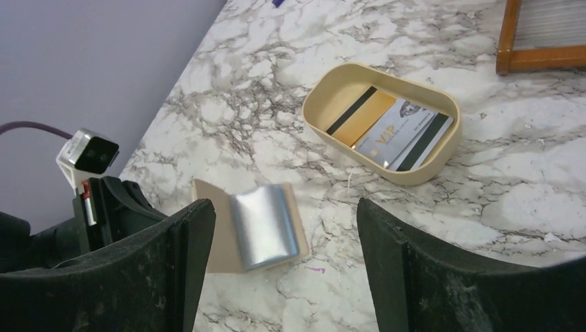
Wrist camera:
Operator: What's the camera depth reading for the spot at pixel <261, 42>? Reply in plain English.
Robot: The z-distance from the camera to the spot at pixel <261, 42> is 23.5 inches.
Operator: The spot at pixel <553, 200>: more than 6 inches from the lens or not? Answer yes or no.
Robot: yes
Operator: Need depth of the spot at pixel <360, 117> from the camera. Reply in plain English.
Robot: As far as I can tell, the spot at pixel <360, 117> is 15.2 inches from the camera.
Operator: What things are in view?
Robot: Cream tray, striped card-like item, bent brown-and-silver piece, wooden frame, black gripper
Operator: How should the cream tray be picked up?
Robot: Grip its rim and keep it level
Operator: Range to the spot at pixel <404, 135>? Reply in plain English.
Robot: Relative to the camera, the spot at pixel <404, 135> sits at a depth of 13.3 inches.
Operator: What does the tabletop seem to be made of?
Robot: White marble with grey veins
